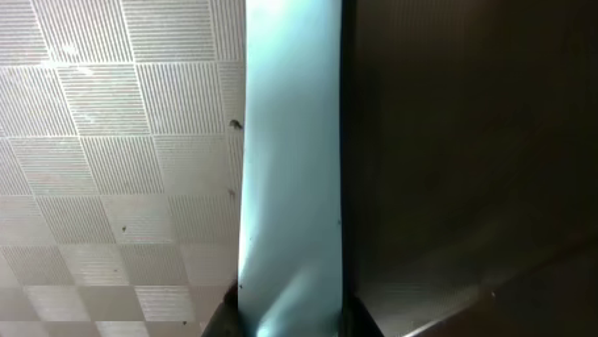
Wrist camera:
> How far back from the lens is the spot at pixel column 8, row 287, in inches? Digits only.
3.7
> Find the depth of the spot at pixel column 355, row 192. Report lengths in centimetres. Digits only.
7.8
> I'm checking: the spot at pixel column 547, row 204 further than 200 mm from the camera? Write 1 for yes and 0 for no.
0
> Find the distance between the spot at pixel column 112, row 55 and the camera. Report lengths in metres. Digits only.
0.065
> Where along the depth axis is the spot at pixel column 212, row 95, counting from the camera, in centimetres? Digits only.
6.8
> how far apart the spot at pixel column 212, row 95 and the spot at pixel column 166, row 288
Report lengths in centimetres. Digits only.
4.8
